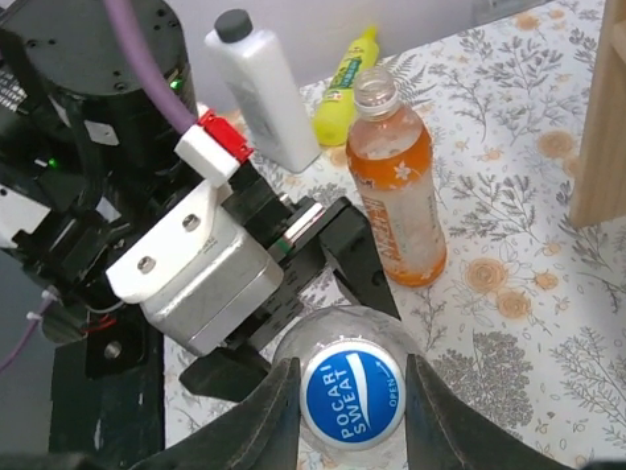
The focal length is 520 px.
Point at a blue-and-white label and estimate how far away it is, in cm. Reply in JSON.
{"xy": [354, 394], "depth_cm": 13.2}
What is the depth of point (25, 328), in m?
0.602
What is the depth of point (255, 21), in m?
0.677
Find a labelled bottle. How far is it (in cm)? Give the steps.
Location: (390, 143)
Opposite edges: (356, 182), (431, 172)
Span in the image = sqrt((431 - 356)^2 + (182 - 172)^2) = 76 px
Real span: about 5.5 cm
Distance = focal length * real span / span in the image = 520 * 5.5 / 76 = 37.6 cm
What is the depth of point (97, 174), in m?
0.230
